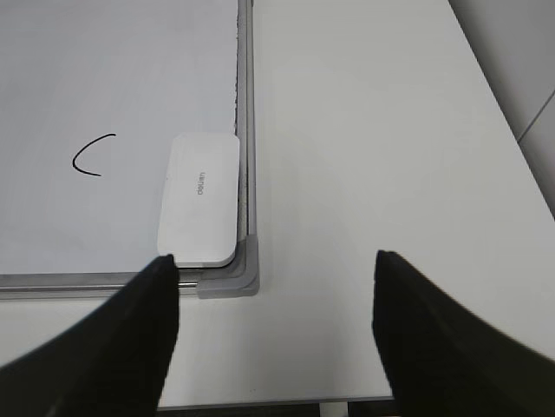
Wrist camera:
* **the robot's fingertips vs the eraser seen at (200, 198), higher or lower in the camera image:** Lower.
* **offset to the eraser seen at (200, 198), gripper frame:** 2 inches left, 3 inches down, 9 inches forward.
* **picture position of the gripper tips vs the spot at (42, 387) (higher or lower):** Higher.
